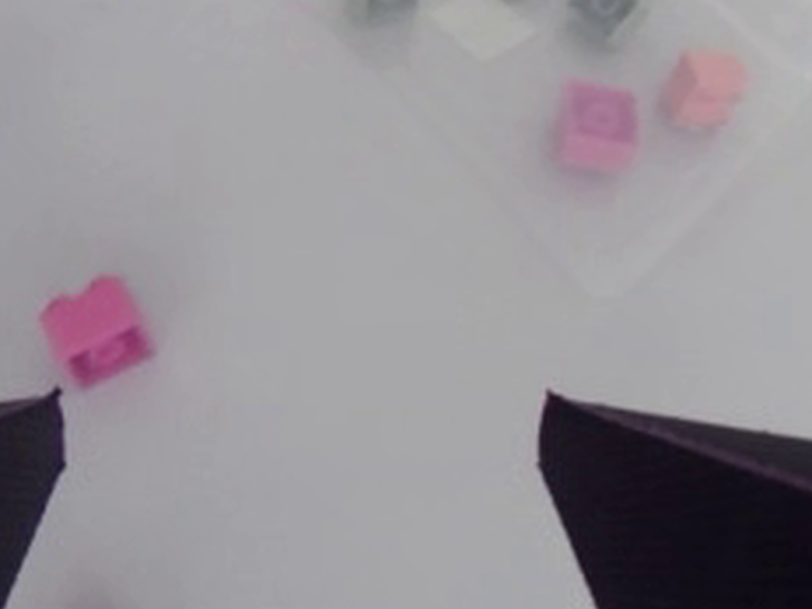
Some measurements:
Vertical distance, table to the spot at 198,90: 0.0 inches
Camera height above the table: 10.5 inches
